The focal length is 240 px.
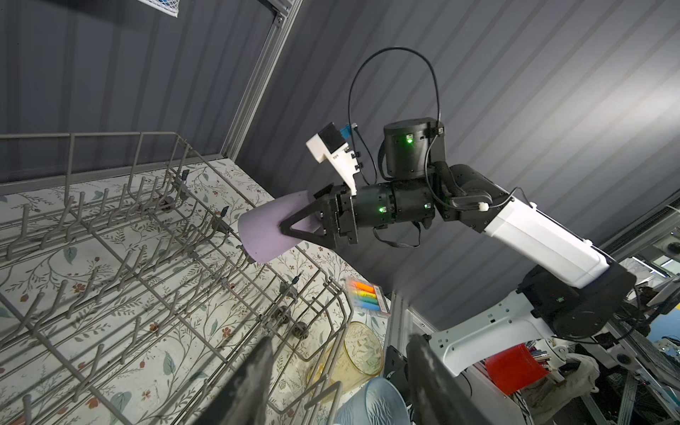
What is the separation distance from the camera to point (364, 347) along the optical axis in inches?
15.49

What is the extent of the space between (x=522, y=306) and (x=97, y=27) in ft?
2.62

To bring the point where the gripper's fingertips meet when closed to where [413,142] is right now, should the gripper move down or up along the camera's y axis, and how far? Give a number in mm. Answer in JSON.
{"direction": "up", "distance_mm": 130}

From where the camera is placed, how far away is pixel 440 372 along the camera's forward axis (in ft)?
0.24

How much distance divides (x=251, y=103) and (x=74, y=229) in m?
0.53

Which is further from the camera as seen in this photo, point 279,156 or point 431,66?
point 279,156

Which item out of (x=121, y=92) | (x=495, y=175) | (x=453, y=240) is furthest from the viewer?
(x=453, y=240)

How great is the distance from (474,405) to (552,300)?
425 millimetres

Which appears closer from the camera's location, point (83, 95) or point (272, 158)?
point (83, 95)

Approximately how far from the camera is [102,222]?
430mm

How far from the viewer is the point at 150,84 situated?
490 millimetres

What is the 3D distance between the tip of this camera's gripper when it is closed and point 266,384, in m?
0.03

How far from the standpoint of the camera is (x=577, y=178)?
0.57 m

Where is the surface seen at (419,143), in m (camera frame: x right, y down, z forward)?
(0.095, -0.078, 0.288)

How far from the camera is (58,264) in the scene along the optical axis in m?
0.35

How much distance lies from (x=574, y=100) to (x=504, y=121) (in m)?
0.14

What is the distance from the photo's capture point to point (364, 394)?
1.112 feet

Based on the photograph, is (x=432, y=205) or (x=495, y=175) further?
(x=495, y=175)

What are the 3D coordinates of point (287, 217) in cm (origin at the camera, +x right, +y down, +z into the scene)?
(-7.3, 0.7, 33.2)

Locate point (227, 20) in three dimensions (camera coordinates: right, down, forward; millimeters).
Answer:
(-257, -409, 539)

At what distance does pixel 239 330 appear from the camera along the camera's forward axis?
43.8cm

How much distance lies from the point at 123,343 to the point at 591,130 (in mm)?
964

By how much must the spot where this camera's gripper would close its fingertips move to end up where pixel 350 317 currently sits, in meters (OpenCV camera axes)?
(0.017, 0.114, 0.308)

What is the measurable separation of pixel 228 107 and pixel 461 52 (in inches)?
25.49

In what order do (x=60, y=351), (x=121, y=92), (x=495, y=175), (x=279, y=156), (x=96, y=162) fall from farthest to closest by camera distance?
(x=279, y=156) → (x=495, y=175) → (x=96, y=162) → (x=121, y=92) → (x=60, y=351)

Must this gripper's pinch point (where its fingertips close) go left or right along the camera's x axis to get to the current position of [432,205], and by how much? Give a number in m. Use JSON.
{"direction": "right", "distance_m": 0.123}

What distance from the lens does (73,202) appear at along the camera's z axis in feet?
1.39
